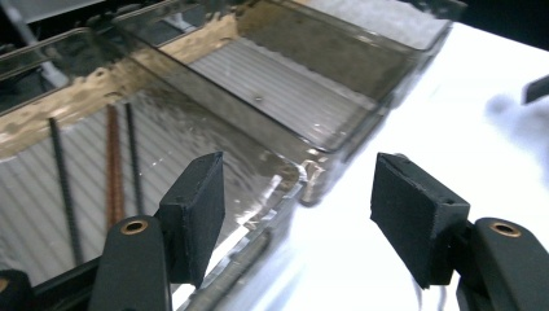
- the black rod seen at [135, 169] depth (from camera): 25.4 cm
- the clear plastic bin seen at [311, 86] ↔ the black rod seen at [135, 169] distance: 21.7 cm
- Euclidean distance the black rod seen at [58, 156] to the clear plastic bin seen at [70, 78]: 8.0 cm
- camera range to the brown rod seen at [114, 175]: 24.6 cm
